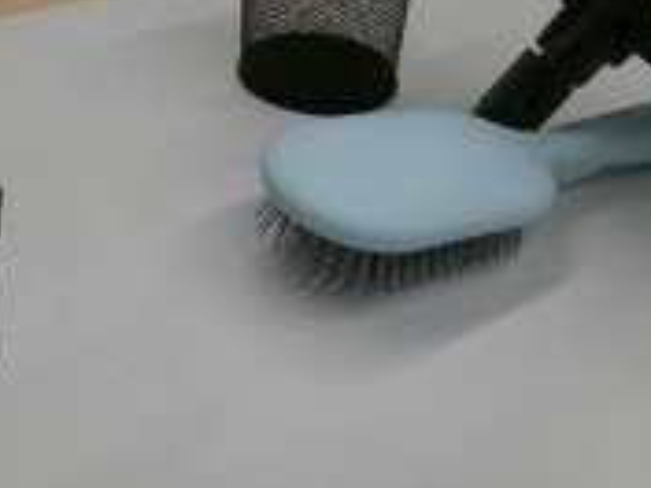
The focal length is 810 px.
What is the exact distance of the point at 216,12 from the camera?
474 millimetres

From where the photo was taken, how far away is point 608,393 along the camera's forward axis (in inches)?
10.38

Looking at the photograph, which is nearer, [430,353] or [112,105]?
[430,353]

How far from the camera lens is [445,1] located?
0.53 meters

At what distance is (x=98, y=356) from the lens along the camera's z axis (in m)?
0.25

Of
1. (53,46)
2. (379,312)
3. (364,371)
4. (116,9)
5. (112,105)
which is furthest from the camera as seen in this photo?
(116,9)

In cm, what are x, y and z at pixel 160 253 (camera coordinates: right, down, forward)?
(-6.0, 0.3, 29.2)

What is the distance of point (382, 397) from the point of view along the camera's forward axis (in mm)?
251

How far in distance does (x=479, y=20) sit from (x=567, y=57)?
0.706 feet

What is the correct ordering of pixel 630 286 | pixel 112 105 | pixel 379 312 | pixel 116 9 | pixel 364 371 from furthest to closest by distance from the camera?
pixel 116 9
pixel 112 105
pixel 630 286
pixel 379 312
pixel 364 371

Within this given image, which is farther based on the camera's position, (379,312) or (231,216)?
(231,216)

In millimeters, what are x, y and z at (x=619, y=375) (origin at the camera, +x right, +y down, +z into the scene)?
(97, 43, 272)

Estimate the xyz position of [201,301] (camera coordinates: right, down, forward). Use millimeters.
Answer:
(-43, 19, 275)

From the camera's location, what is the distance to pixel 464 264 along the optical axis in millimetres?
308

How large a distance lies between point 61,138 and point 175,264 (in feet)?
0.33

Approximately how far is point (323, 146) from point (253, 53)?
0.399ft

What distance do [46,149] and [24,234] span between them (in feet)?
0.19

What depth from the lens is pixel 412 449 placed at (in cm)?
23.7

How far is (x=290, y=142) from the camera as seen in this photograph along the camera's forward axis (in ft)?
0.93

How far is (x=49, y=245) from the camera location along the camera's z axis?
0.946 feet

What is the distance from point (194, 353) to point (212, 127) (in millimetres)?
143

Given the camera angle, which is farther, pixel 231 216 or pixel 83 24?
pixel 83 24

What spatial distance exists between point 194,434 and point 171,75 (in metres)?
0.23
